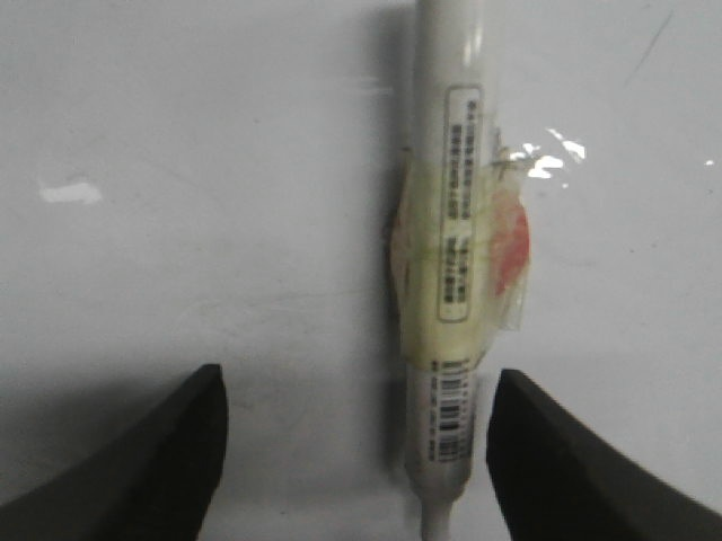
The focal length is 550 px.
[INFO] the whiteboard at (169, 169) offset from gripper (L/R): Left: 0.041 m
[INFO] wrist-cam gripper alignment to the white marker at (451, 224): Right: 0.017 m and up: 0.040 m
